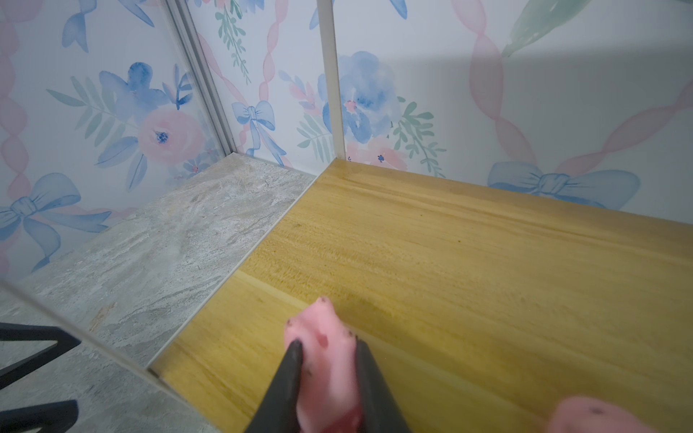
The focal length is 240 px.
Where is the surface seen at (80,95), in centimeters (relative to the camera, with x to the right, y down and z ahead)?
(-44.1, -20.3, 43.4)

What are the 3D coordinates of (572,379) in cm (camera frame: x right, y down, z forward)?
(9.7, 6.1, 9.6)

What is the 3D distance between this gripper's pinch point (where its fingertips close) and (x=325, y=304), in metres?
0.018

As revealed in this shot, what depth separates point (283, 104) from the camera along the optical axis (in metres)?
0.508

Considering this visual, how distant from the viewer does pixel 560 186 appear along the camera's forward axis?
0.316 m

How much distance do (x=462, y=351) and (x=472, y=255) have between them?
0.056 meters

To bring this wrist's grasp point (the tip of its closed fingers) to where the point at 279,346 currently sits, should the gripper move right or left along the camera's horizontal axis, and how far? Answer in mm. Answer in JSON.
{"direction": "left", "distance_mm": 22}

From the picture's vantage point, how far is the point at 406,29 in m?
0.319

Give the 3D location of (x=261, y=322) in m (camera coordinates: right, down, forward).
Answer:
(-0.034, 0.052, 0.126)

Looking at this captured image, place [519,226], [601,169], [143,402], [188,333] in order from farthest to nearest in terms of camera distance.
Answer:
[601,169] > [143,402] > [519,226] > [188,333]

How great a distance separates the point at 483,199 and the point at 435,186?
1.34 inches

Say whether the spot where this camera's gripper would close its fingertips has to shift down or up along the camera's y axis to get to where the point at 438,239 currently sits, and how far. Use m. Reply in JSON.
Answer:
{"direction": "up", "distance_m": 0.037}

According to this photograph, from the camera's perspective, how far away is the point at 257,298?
0.449 feet

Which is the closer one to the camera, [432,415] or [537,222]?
[432,415]

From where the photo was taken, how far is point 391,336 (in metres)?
0.115

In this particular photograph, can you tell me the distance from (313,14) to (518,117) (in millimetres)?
324

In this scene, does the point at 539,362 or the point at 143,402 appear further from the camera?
the point at 143,402

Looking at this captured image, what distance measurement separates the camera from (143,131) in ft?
1.733

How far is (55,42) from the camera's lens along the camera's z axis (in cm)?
39.2

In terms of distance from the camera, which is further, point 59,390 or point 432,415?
point 59,390

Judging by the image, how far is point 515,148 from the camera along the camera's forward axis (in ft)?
1.053

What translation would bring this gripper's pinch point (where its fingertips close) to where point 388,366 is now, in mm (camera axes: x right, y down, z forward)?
(28, 11, 12)

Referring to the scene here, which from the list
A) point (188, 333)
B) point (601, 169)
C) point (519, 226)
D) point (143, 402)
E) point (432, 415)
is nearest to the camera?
point (432, 415)

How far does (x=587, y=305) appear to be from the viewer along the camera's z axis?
0.115 meters

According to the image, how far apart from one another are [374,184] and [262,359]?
143mm

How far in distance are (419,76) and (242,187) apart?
38.6 centimetres

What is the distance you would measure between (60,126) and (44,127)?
19 millimetres
